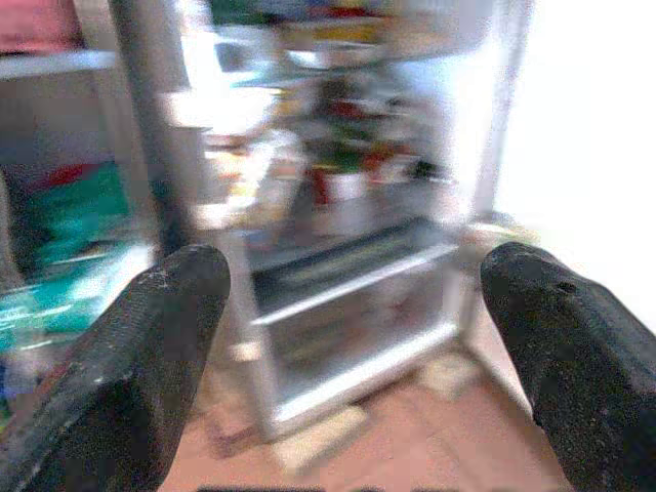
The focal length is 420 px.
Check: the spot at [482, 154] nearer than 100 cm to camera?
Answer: Yep.
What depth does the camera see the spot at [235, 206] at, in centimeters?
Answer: 75.3 cm.
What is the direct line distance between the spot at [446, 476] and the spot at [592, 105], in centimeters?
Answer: 72.5 cm.
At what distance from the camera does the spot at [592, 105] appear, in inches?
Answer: 22.1 in.
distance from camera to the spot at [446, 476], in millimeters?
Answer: 839 mm.
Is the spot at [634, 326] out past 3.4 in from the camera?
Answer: Nope.
